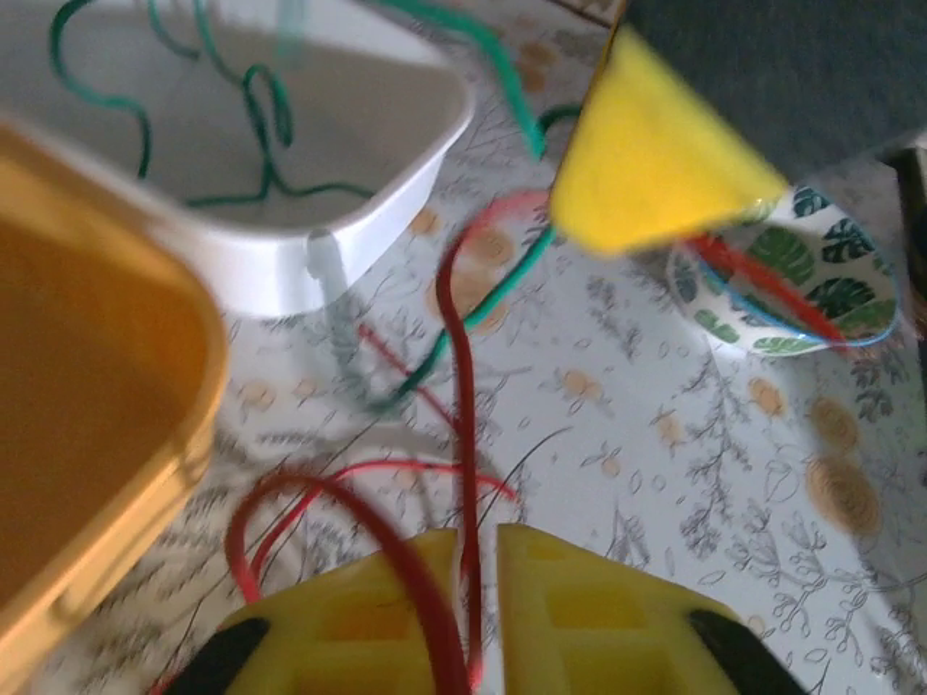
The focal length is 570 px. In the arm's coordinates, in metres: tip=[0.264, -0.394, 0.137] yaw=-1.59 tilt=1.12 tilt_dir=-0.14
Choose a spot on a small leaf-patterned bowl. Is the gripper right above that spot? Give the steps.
Small leaf-patterned bowl: pixel (803, 238)
Where the gripper would land: (396, 661)
Offset right in the image ≈ 0.207 m
Offset up in the image ≈ 0.207 m
Image right, in the arm's axes = (cos(yaw), sin(yaw)) = (cos(-1.59), sin(-1.59)) = (-0.019, -1.000)
Image up, in the arm's axes = (-sin(yaw), cos(yaw)) = (1.000, -0.019)
Move = offset right * image right + offset up * image up = 0.207 * (-0.019, -1.000) + 0.207 * (1.000, -0.019) = (0.203, -0.211) m
Goal = tip + move = (0.264, -0.394) + (0.203, -0.211) = (0.467, -0.605) m
Length of the move = sqrt(0.203^2 + (-0.211)^2) = 0.293 m
Lined up (within 0.02 m)? 0.293 >= 0.02, so no
